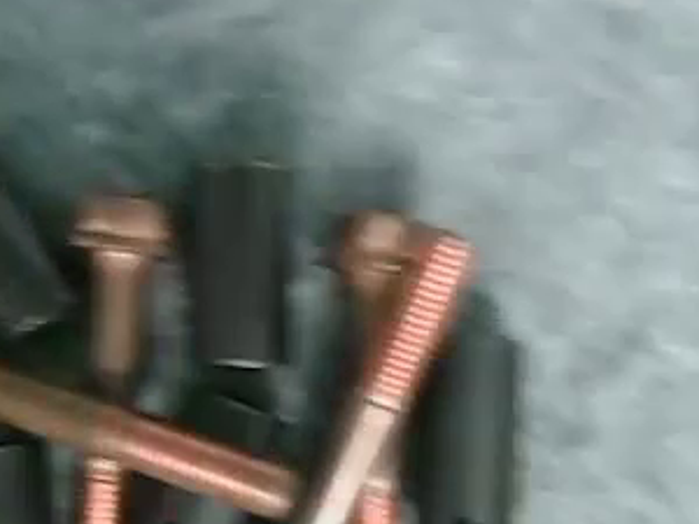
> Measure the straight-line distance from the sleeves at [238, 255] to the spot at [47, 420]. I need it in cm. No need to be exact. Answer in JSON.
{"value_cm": 4}
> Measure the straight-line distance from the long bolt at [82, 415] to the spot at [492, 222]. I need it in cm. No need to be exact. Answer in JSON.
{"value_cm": 8}
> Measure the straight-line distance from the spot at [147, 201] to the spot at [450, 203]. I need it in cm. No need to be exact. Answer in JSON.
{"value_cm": 5}
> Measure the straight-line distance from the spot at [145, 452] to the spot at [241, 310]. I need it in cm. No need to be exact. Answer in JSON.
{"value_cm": 3}
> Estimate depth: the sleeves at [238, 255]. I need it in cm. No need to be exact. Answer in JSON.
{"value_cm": 17}
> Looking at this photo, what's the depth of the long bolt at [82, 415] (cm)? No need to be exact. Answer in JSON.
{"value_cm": 17}
